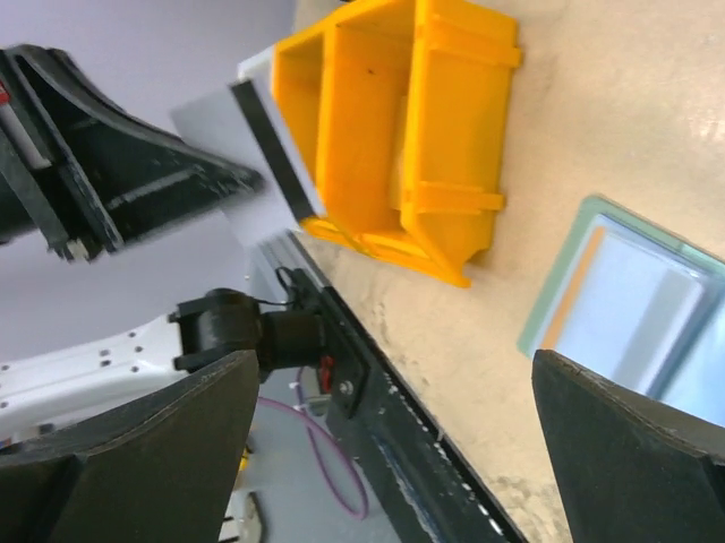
Prompt: Tell me whether pixel x=709, y=70 is closer to the camera than pixel x=458, y=329.
Response: Yep

Prompt: From this vantage point, how far off is pixel x=216, y=43?
Response: Around 0.630 m

Prompt: Tell me how far it is between pixel x=216, y=43 and pixel x=709, y=70.
Response: Around 0.575 m

Prompt: 0.2 m: is pixel x=400, y=46 farther than that from the camera?
Response: Yep

Prompt: Need to know the nearer one: pixel x=75, y=217 or pixel x=231, y=423.
Response: Pixel x=231, y=423

Prompt: Camera-to-pixel x=350, y=304 range?
Response: Around 0.514 m

